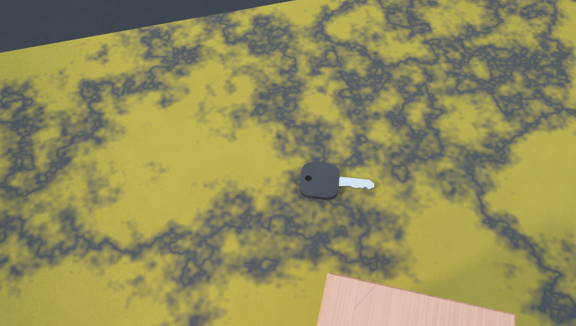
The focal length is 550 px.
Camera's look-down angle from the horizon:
59°
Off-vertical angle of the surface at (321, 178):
90°
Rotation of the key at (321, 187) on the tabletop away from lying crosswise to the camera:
7°
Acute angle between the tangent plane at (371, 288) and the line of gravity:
90°
